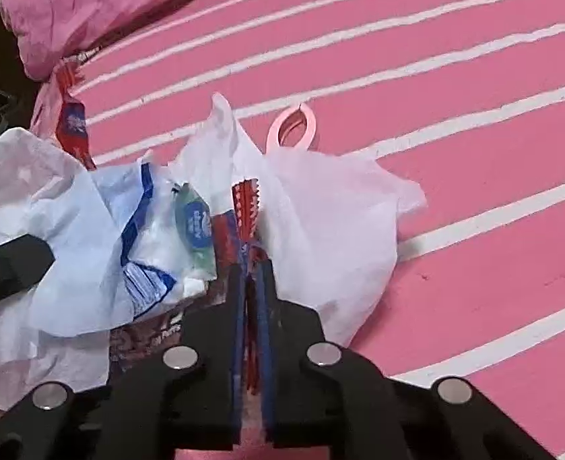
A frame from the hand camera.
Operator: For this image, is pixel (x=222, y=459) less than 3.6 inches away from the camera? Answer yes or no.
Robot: No
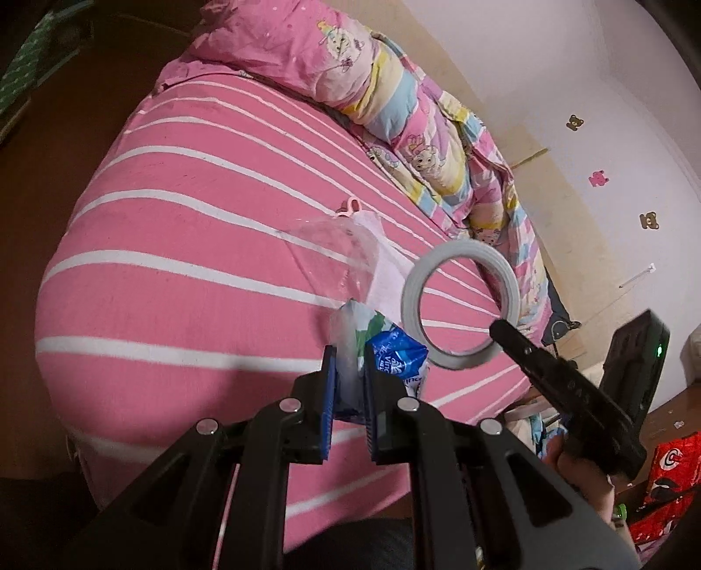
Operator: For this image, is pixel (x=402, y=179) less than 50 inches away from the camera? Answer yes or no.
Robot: Yes
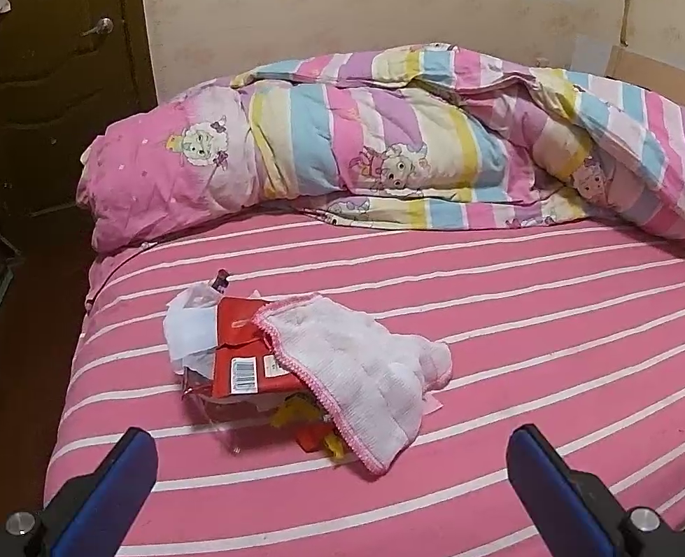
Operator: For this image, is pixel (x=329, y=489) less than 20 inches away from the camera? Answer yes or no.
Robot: Yes
